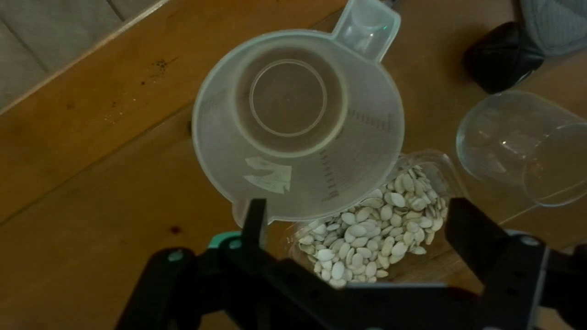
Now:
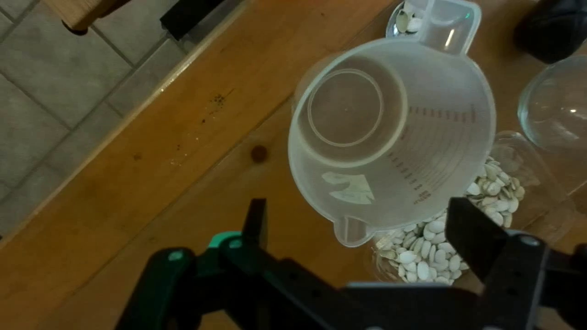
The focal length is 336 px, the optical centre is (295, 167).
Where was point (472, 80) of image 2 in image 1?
[387, 89]
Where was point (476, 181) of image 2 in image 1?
[403, 194]
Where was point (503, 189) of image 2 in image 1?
[430, 206]
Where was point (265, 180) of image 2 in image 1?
hidden
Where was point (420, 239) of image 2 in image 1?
[340, 240]
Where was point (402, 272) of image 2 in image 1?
[318, 269]
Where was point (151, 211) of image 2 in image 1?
[78, 164]
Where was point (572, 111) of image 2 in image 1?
[503, 142]
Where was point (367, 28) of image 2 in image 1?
[322, 22]
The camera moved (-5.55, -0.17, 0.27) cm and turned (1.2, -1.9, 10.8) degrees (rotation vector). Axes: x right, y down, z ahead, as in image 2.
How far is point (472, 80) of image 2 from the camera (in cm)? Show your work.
Same point in image 1: (387, 89)
Lens distortion: small
With the camera's turn undone = (387, 89) rotated by (-1.2, 1.9, -10.8) degrees = (383, 79)
Disparity in x = 383 − 472 = -89 px
Pixels from centre = 383 − 295 = 88 px
Depth = (focal length × move right − pixels from centre × move ahead) / disparity = (336 × (-5.55) − 88 × 0.27) / (-89) = (-1864.8 − 23.76) / (-89) = -1888.56 / (-89) = 21.2 cm
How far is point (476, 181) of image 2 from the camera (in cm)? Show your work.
Same point in image 1: (403, 194)
Lens distortion: small
With the camera's turn undone = (403, 194) rotated by (-1.2, 1.9, -10.8) degrees = (419, 179)
Disparity in x = 419 − 476 = -57 px
Pixels from centre = 419 − 295 = 124 px
Depth = (focal length × move right − pixels from centre × move ahead) / disparity = (336 × (-5.55) − 124 × 0.27) / (-57) = (-1864.8 − 33.48) / (-57) = -1898.28 / (-57) = 33.3 cm
